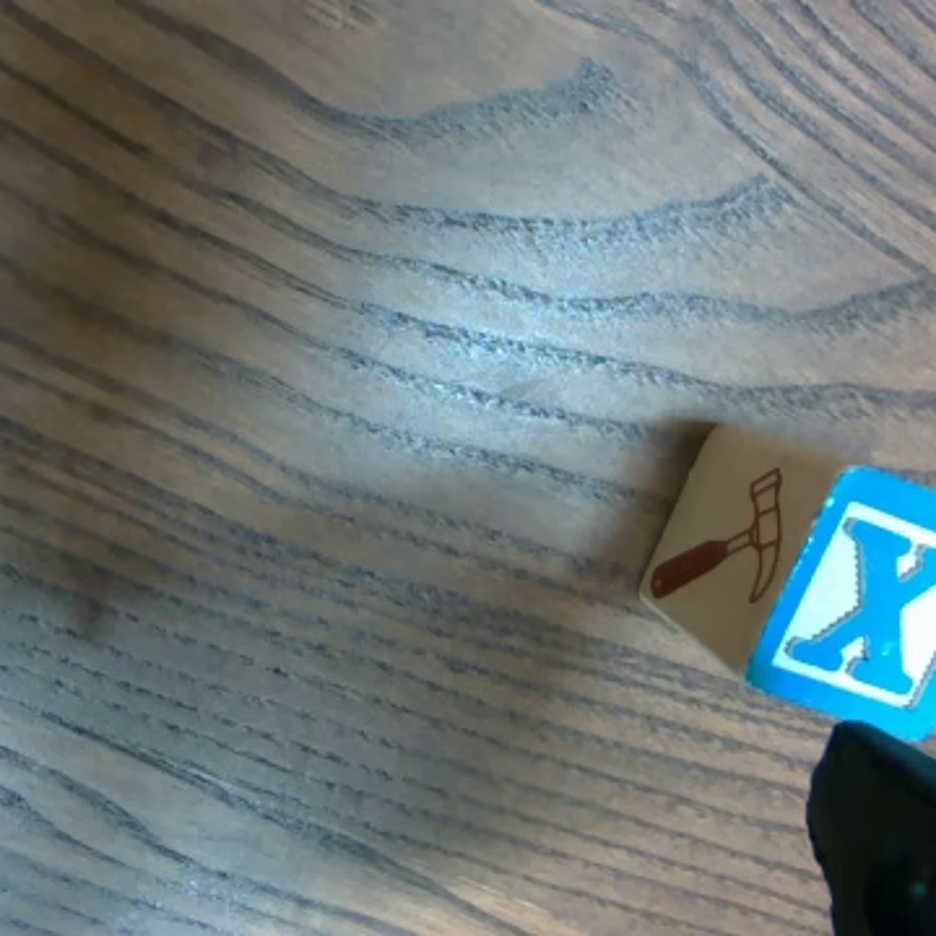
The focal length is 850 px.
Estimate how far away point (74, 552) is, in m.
0.122
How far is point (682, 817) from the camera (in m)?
0.145
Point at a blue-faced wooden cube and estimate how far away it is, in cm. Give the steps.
Location: (828, 570)
Edge pixels: (781, 696), (875, 468)
Apparent size = sqrt((875 - 781)^2 + (696 - 468)^2) = 247 px
Real size: about 3.1 cm
Depth = focal length * real size / apparent size = 850 * 3.1 / 247 = 10.7 cm
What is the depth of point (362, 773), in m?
0.136
